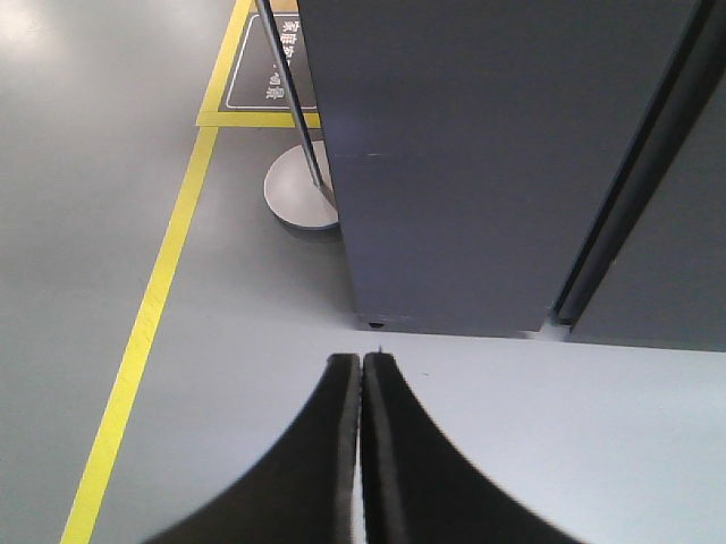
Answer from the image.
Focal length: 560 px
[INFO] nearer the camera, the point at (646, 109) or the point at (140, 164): point at (646, 109)
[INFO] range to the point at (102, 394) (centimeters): 115.8
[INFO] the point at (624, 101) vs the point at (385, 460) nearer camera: point at (385, 460)
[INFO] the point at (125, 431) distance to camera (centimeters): 111.1
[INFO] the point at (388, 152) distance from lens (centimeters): 71.3
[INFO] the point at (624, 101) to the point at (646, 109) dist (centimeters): 2.9
